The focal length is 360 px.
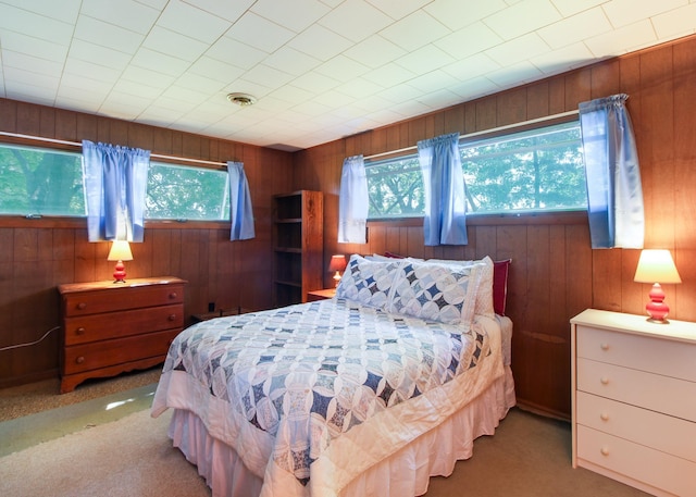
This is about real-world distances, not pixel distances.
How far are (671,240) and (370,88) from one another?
2.16 metres

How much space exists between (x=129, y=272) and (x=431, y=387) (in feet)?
10.3

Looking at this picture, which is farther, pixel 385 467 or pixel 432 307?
pixel 432 307

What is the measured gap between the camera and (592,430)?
1.95 metres

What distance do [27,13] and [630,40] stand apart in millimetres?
3225

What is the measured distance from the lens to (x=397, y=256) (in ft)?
11.2

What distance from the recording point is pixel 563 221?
96.7 inches

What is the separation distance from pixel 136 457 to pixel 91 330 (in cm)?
138

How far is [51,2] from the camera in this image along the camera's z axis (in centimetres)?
175

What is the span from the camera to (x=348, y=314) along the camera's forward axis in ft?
8.41

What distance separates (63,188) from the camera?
10.7 ft

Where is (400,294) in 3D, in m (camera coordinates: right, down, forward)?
(0.37, 0.32, 2.57)

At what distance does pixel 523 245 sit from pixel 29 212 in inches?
159

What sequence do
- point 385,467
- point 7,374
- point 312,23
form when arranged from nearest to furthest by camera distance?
point 385,467 < point 312,23 < point 7,374

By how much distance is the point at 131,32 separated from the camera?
200 centimetres

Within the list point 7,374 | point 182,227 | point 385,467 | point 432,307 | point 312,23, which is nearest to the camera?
point 385,467

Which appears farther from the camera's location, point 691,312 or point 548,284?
point 548,284

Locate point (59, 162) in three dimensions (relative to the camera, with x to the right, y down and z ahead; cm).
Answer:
(-258, -77, 323)

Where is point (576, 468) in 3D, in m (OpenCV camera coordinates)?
(1.24, 1.19, 1.97)

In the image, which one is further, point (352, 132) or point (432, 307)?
point (352, 132)

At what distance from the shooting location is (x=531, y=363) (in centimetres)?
262

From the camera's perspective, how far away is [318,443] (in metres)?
1.25

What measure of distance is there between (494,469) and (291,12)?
261 centimetres
